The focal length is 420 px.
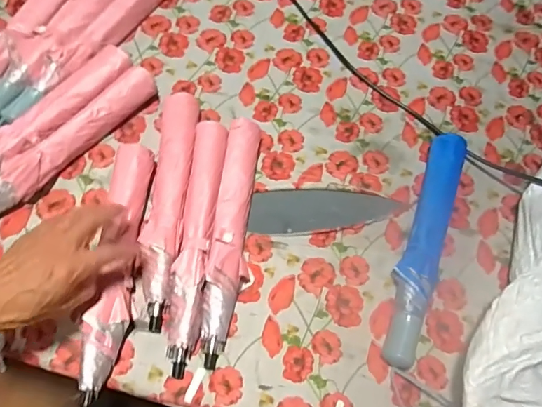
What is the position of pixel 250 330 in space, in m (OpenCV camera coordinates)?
(-0.025, 0.158, 0.524)

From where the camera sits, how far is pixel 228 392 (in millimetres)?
493

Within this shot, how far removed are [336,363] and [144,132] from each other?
42.5 cm

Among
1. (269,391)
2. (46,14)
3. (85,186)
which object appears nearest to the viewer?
(269,391)

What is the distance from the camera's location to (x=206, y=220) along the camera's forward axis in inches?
21.49

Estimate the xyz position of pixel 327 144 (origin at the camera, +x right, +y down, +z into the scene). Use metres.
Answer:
(0.088, -0.091, 0.656)

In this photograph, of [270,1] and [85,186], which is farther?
[270,1]

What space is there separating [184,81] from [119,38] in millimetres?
137

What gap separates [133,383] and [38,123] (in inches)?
14.72

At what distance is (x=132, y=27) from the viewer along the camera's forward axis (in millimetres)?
716

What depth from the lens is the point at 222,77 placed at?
2.274 feet

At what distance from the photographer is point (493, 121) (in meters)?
0.701

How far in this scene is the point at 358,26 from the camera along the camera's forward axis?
30.08 inches

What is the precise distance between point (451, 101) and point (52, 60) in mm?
639

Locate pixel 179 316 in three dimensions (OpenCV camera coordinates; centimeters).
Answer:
(-10.9, 13.4, 50.1)

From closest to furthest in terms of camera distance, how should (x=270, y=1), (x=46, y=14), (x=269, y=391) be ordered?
(x=269, y=391), (x=46, y=14), (x=270, y=1)

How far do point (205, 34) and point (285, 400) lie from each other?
586 millimetres

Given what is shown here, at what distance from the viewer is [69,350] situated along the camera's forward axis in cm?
49.9

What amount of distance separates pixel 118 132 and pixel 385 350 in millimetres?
481

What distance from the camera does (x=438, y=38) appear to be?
76.7 cm

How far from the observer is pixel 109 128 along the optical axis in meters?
0.617

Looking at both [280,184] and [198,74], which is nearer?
[280,184]
